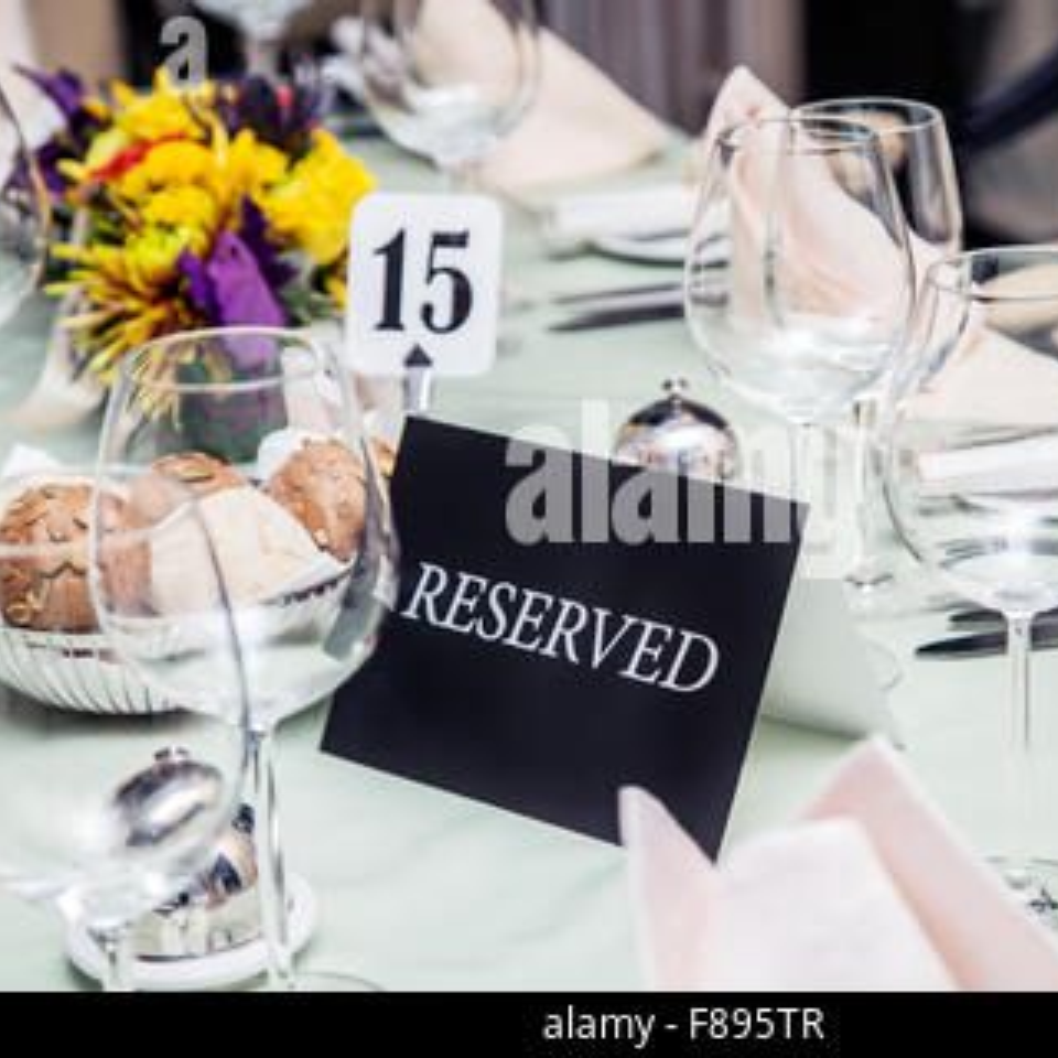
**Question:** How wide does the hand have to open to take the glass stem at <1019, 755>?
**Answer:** Maybe 0.7 cm.

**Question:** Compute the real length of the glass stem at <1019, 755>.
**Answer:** Approximately 8.4 cm.

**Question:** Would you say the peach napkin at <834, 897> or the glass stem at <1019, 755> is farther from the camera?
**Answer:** The glass stem, by depth.

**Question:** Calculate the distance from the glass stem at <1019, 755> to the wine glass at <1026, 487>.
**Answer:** 8.5 cm or so.

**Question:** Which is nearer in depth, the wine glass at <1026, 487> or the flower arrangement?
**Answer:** The nearer one is the wine glass.

